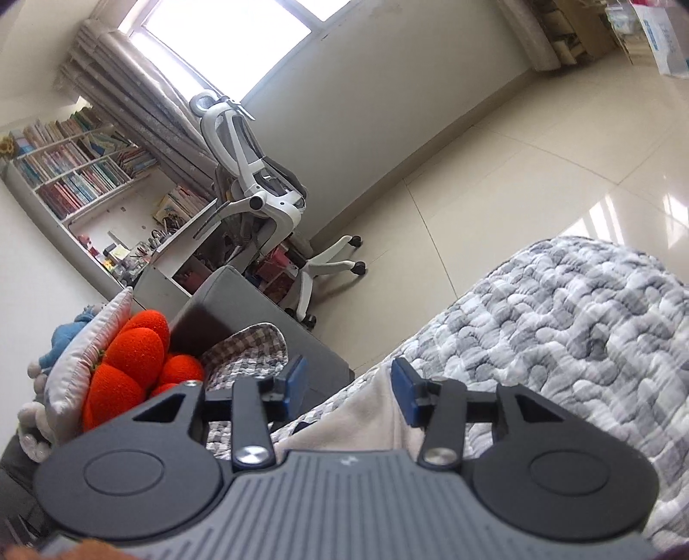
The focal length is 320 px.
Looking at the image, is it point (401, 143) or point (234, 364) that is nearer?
point (234, 364)

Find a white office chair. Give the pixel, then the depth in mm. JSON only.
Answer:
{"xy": [262, 194], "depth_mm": 1237}

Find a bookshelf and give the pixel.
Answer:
[77, 168]

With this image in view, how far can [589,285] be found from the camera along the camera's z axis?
173 millimetres

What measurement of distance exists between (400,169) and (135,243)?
1.734 metres

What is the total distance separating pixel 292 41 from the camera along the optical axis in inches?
62.39

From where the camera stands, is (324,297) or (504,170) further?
(324,297)

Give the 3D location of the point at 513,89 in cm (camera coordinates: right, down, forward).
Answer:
(110.1, -129.0, 160.2)

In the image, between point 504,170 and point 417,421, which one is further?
point 504,170

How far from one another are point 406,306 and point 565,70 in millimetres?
1866

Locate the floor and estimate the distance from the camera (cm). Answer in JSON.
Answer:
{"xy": [516, 194], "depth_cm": 101.2}

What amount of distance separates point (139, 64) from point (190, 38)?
1.296ft

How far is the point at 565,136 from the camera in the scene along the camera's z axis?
38.45 inches

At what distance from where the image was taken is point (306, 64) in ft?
5.402

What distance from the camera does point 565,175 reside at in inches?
33.74

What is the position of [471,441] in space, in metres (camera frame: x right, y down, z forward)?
(0.073, 0.091, 0.160)

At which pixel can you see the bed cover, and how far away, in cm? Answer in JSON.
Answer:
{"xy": [581, 344], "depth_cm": 15.1}

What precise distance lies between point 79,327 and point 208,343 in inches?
16.45

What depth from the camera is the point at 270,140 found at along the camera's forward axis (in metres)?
1.926

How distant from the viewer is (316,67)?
1659 millimetres

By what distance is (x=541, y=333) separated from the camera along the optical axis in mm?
180
